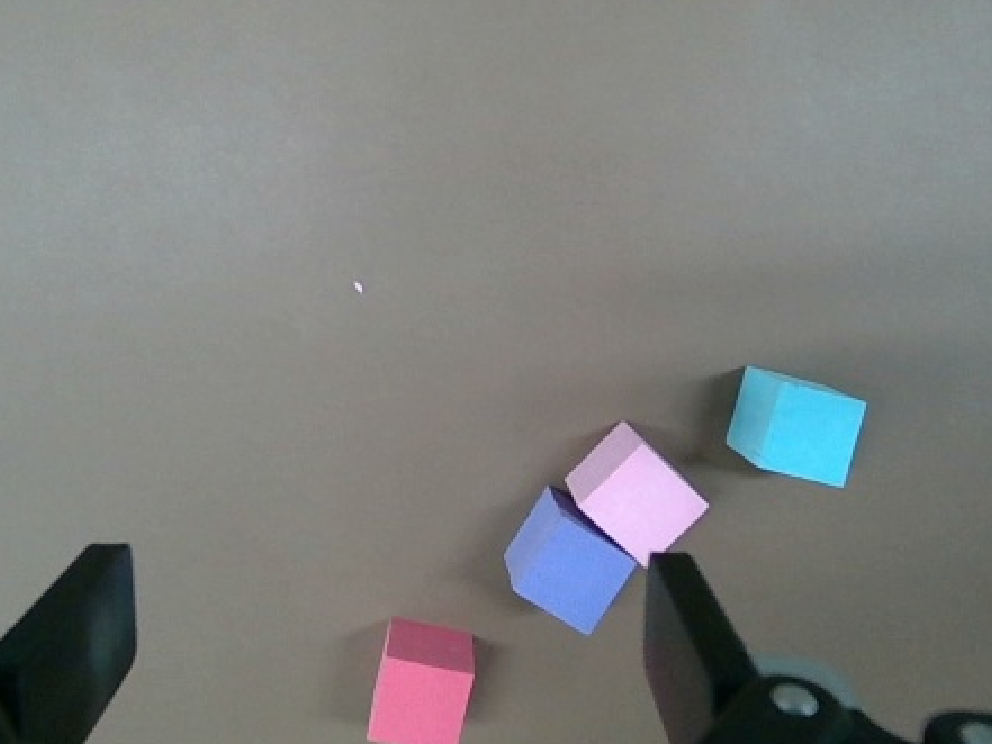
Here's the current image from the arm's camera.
[request] What's the left-right separation from the fingertips to the pink block located at (630, 493), in cm? Reply in plain English.
[reply] That's 13.0 centimetres right.
